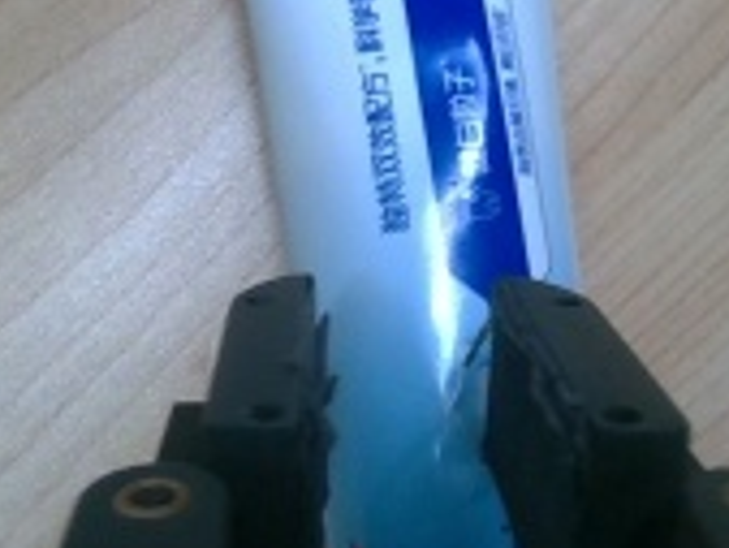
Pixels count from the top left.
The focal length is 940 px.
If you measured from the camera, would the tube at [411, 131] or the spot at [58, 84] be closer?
The tube at [411, 131].
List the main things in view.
White and blue tube, black gripper jaws, light wood-grain surface
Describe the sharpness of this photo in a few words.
Blurry and low resolution
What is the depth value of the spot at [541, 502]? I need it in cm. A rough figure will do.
Roughly 9 cm.
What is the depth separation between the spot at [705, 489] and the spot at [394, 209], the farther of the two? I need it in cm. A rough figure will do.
Roughly 5 cm.
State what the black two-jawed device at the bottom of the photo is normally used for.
Gripping and picking up objects
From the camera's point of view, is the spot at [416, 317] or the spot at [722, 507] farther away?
The spot at [416, 317].
